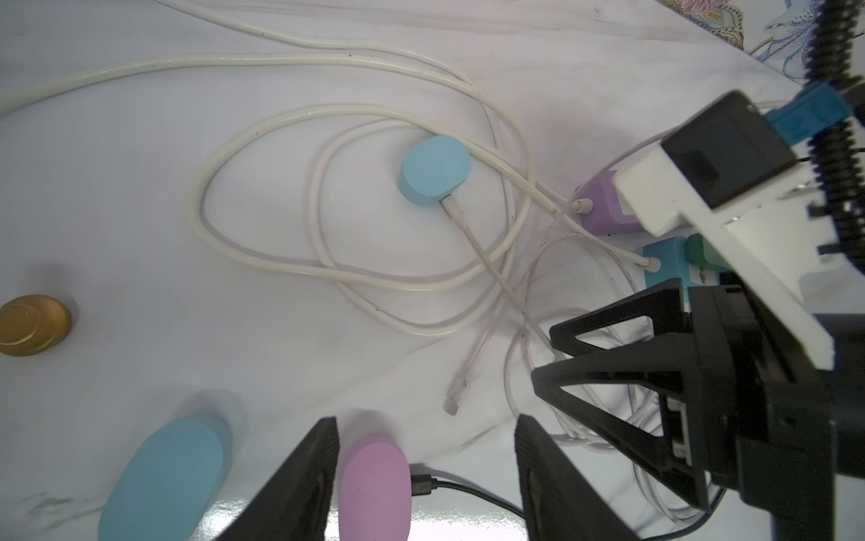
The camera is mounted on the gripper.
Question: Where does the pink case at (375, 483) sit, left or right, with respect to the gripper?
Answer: With respect to the fingers, the pink case at (375, 483) is located on the left.

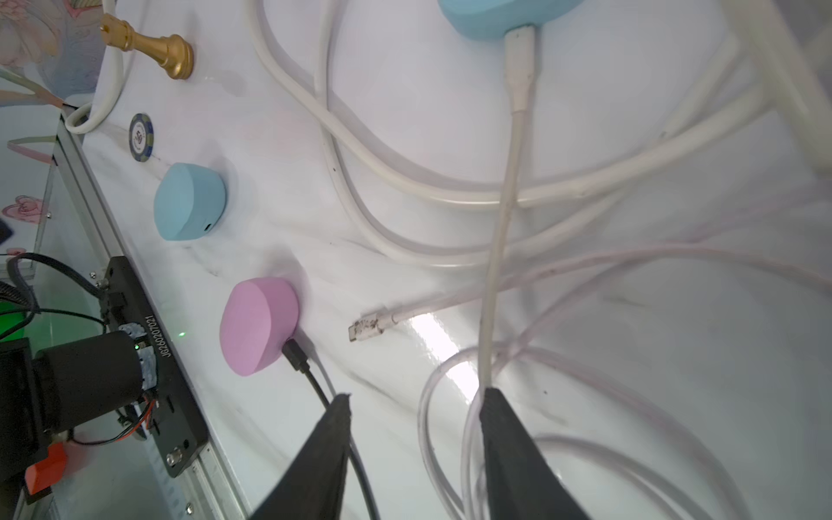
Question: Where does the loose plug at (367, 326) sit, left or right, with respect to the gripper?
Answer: With respect to the fingers, the loose plug at (367, 326) is located on the left.

